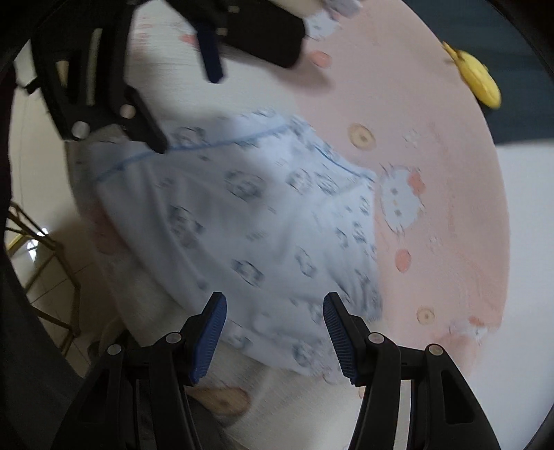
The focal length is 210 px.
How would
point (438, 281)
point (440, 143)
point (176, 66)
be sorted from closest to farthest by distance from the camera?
point (176, 66)
point (440, 143)
point (438, 281)

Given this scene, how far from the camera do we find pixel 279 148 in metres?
0.272

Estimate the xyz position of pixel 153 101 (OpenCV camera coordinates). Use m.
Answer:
(-0.129, -0.145, 0.164)

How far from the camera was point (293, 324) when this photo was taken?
0.245 m

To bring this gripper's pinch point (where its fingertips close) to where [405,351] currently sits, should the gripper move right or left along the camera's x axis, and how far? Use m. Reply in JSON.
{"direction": "right", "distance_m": 0.053}

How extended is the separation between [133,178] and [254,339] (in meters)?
0.198

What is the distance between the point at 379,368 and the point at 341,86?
1.860 feet

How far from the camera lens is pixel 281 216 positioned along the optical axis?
25.6 cm

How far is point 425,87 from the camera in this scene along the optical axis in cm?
35.0

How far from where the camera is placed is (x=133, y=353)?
0.208ft

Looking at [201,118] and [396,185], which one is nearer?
[201,118]

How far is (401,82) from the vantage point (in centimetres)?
37.2

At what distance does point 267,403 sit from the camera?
0.664 ft

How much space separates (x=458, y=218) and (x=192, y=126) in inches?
25.77

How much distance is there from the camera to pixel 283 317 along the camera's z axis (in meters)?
0.237

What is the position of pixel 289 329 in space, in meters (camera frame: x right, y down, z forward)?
(0.016, 0.110, 0.241)

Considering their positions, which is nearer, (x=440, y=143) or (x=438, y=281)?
(x=440, y=143)

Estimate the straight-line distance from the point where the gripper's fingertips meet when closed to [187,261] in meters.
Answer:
0.092

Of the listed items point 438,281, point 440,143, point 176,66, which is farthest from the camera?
point 438,281

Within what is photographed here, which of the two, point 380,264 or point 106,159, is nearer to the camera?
point 106,159

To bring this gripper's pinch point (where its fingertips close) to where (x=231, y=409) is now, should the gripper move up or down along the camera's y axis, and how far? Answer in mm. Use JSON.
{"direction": "down", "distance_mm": 149}

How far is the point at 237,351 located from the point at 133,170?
0.651 ft

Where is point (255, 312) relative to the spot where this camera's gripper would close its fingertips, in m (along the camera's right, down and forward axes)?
(-0.023, 0.042, 0.086)

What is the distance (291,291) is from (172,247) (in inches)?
5.85

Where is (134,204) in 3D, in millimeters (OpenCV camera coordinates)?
(-119, -28, 149)

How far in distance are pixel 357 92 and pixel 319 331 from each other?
53.0cm

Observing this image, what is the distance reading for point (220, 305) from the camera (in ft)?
0.338
